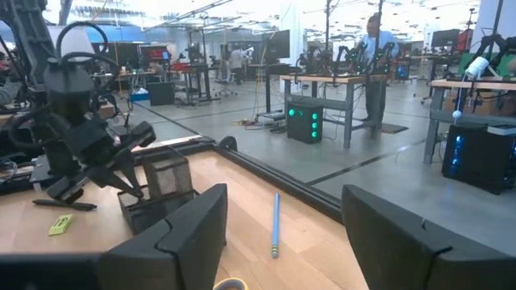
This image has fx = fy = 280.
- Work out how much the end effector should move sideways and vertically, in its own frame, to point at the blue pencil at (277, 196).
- 1.7 centimeters to the right and 20.4 centimeters down
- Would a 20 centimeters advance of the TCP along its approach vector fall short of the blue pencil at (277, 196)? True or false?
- true
